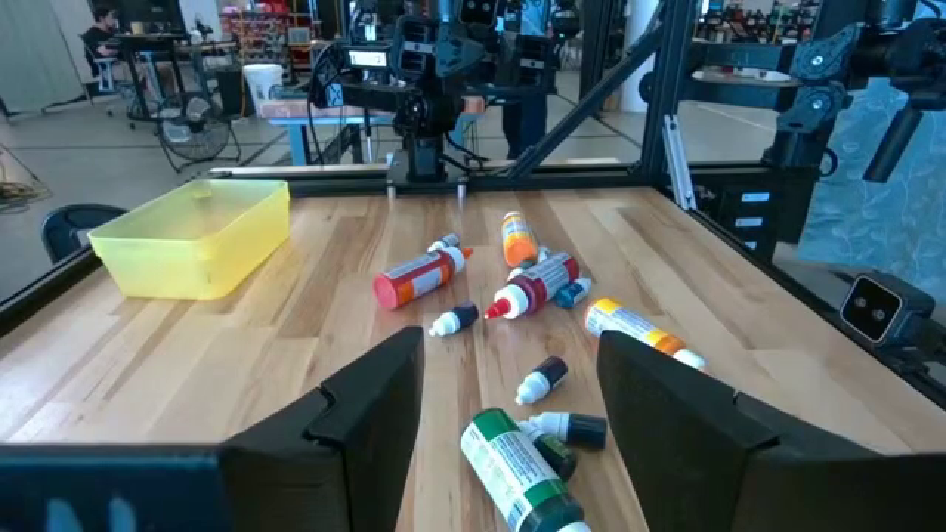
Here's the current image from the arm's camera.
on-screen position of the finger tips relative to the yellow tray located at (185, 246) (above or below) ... below
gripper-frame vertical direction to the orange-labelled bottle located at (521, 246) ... down
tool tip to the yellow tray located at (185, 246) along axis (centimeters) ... 31
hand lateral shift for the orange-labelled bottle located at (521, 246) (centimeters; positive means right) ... 4
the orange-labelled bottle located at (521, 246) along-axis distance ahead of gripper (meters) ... 0.40
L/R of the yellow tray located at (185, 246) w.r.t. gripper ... left
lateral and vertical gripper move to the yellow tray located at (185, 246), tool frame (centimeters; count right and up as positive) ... -27, -7
